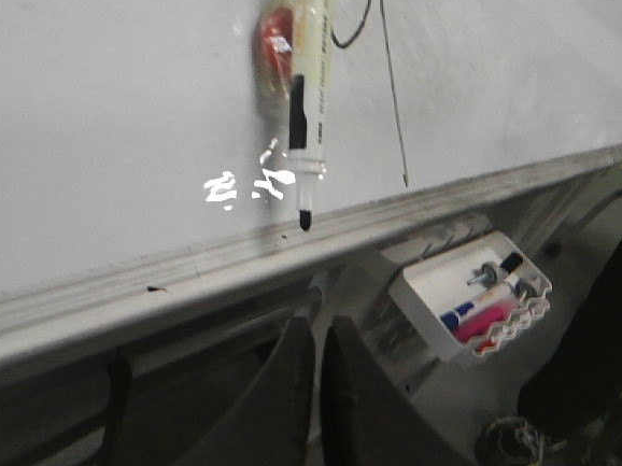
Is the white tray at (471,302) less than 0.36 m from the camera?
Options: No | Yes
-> No
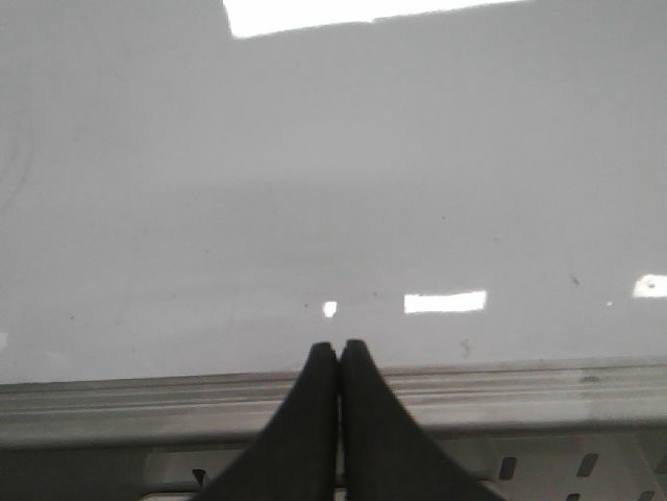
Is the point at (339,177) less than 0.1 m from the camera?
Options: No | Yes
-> No
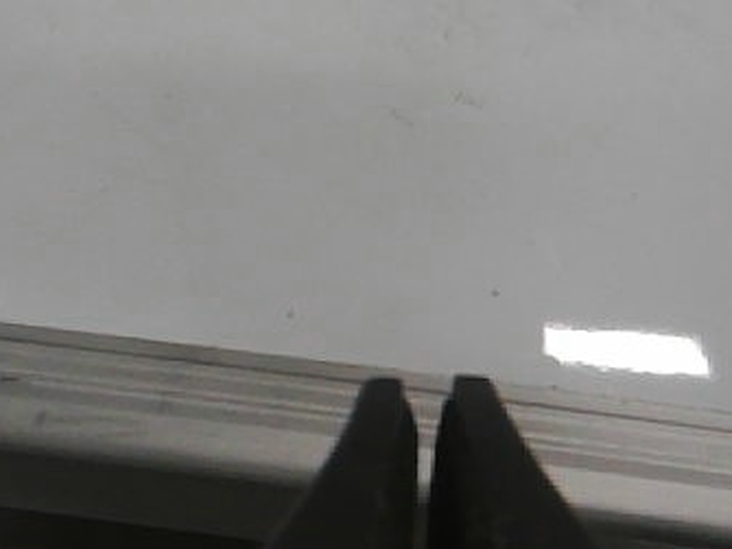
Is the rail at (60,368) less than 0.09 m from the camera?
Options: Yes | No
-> No
